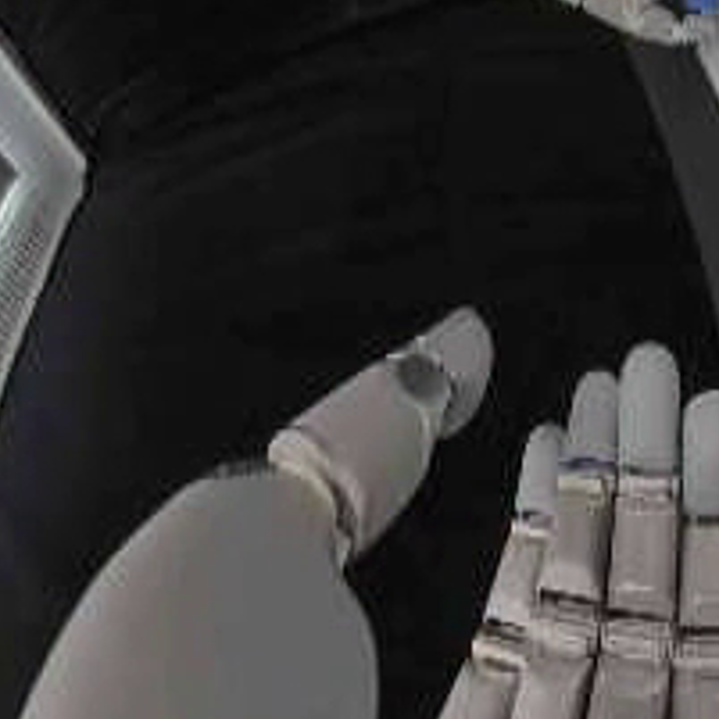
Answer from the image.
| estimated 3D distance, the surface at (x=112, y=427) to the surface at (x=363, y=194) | 67 cm |
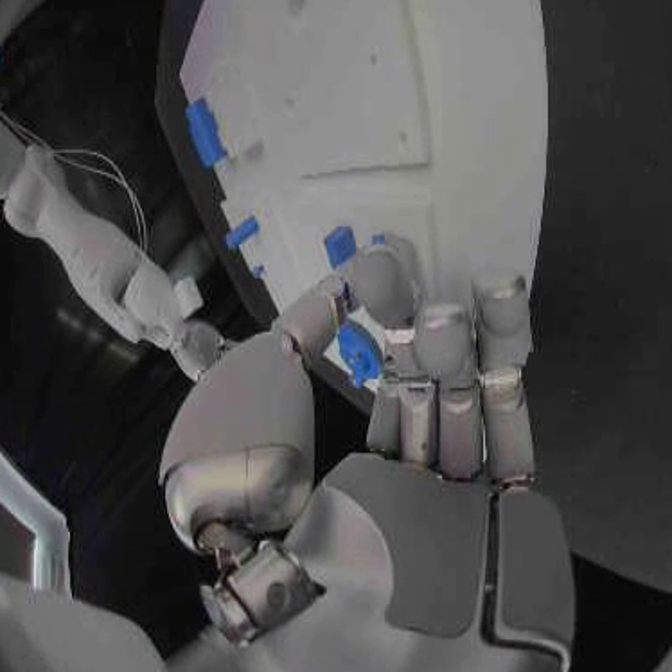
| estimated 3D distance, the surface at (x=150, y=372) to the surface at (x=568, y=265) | 164 cm |
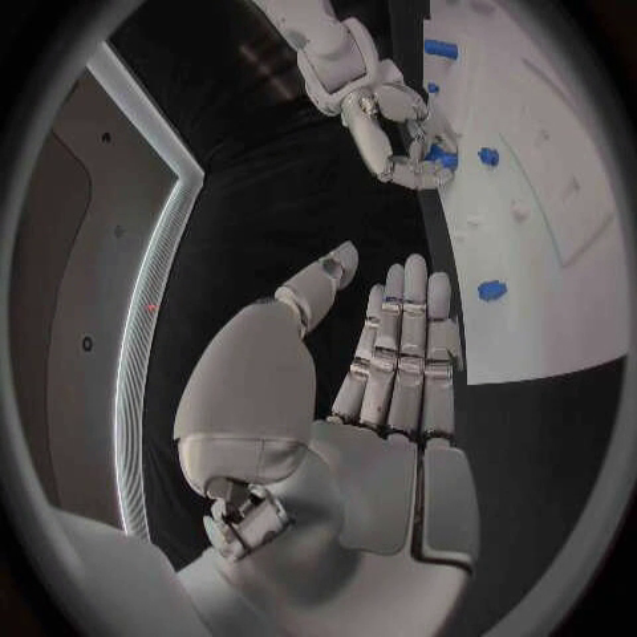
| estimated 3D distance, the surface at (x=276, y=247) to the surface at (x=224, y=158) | 118 cm |
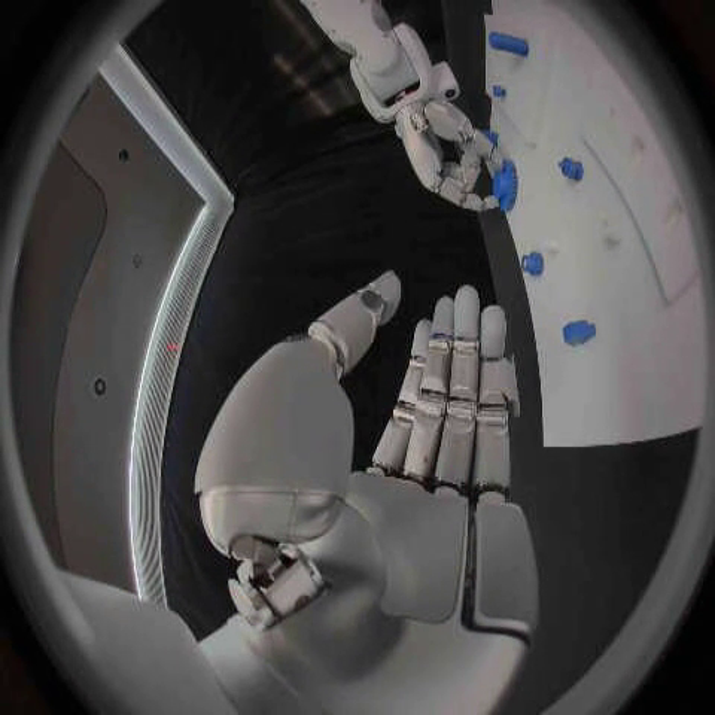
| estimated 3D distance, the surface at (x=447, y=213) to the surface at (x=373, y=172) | 49 cm |
